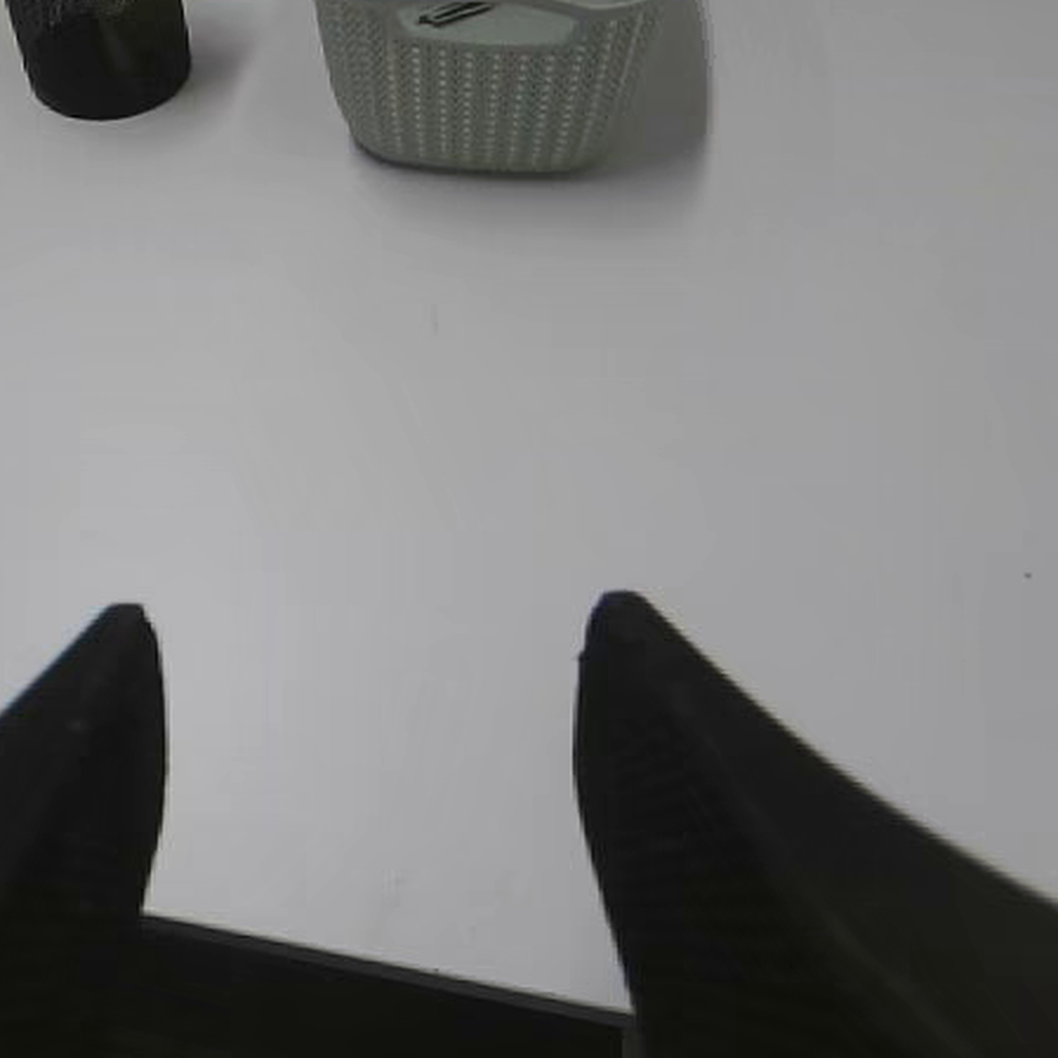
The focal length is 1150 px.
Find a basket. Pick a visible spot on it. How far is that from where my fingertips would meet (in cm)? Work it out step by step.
Where the fingertips would meet: pixel (376, 692), depth ≈ 12.1 cm
Basket: pixel (519, 90), depth ≈ 45.5 cm
Forward = object depth − fingertip depth = 45.5 − 12.1 = 33.4 cm
Right of the fingertips ≈ 5.3 cm
Down from the fingertips ≈ -16.6 cm
Distance = √(forward² + right² + down²) = √(33.4² + 5.3² + (-16.6)²) = 37.7 cm
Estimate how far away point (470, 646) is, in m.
0.364
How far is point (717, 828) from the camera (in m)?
0.081
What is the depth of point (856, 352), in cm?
43.8
